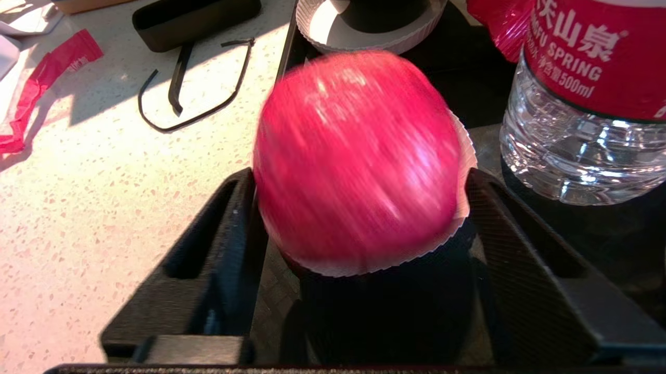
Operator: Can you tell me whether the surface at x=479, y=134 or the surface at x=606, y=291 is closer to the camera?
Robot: The surface at x=606, y=291.
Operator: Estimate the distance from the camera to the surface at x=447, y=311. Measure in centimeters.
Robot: 15.2 cm.
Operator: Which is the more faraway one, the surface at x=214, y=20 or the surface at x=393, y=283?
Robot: The surface at x=214, y=20.
